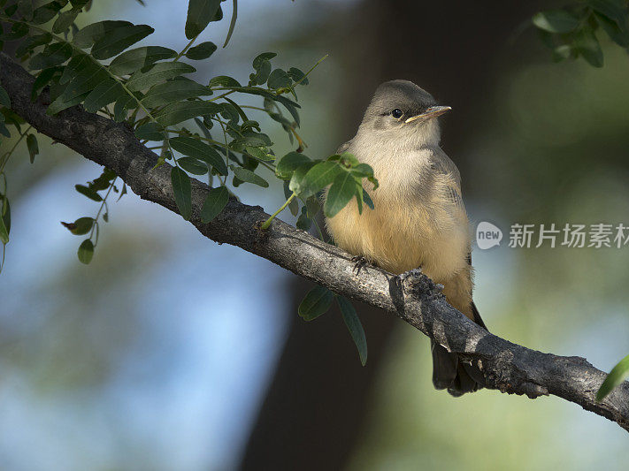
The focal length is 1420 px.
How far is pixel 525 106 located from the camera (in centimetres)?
1360

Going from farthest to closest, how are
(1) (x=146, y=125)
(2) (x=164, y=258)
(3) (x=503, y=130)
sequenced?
(2) (x=164, y=258) → (3) (x=503, y=130) → (1) (x=146, y=125)

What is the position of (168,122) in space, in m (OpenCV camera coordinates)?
(-0.52, -0.41, 5.08)

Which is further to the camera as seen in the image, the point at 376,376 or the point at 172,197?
the point at 376,376

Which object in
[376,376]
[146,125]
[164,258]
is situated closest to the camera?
[146,125]

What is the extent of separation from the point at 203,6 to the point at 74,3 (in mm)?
906

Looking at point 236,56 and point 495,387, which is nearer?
point 495,387

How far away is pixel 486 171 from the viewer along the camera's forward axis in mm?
13433

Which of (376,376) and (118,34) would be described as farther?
(376,376)

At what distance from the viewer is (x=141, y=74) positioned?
522cm

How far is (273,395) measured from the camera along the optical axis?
37.0 feet

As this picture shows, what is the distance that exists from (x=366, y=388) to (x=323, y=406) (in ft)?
1.41

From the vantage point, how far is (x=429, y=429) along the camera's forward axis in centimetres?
1529

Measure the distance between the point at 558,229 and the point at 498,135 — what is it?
1.15 metres

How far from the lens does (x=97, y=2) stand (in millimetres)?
14475

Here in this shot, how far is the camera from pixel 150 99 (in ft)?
16.9

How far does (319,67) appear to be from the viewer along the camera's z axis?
14.9 meters

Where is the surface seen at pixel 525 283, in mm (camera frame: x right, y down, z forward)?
(2188, 494, 14658)

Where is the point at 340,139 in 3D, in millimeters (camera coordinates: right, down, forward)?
(219, -821, 12070)

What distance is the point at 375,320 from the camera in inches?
432

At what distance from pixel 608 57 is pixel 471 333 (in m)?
8.82

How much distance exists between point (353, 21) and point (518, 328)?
11.8ft

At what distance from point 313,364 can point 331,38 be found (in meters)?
4.90
